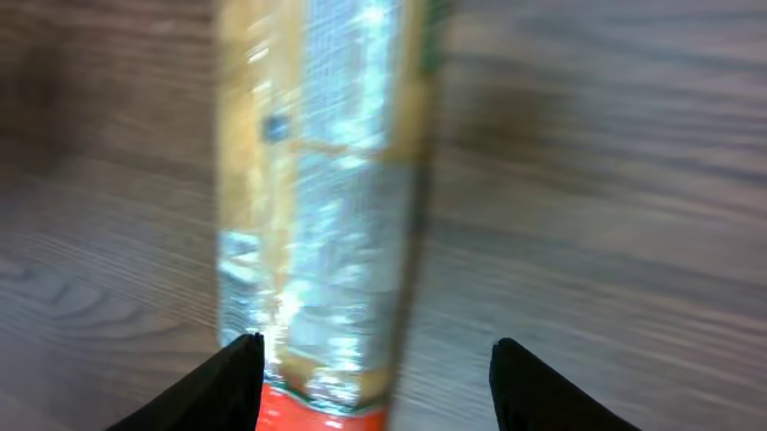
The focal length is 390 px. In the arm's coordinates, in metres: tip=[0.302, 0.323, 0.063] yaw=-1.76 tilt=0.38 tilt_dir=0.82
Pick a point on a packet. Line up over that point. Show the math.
Packet: pixel (319, 205)
Where the gripper would land: (434, 262)
Error right in the picture ~ -0.035 m
Error up in the picture ~ 0.027 m
Picture right, in the arm's axes = (cos(yaw), sin(yaw)) = (cos(-1.76), sin(-1.76)) = (-0.188, -0.982)
Picture up, in the arm's axes = (-sin(yaw), cos(yaw)) = (0.982, -0.188)
Move = error right * picture right + error up * picture up = -0.035 * (-0.188, -0.982) + 0.027 * (0.982, -0.188) = (0.033, 0.029) m
New position = tip + move = (0.302, 0.323) + (0.033, 0.029) = (0.335, 0.352) m
Length of the move = sqrt(0.033**2 + 0.029**2) = 0.044 m
Lined up before moving (within 0.02 m)? 0.044 >= 0.02, so no
